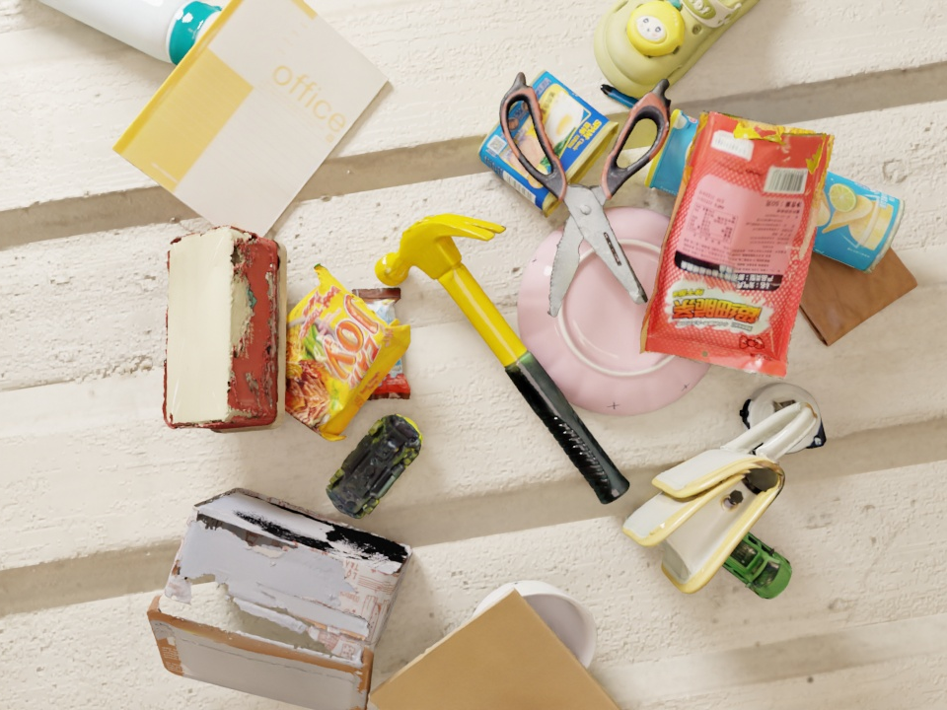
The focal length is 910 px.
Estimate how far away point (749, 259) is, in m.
0.71
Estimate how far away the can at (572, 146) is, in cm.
80.8
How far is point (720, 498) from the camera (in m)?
0.71
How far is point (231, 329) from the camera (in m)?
0.73
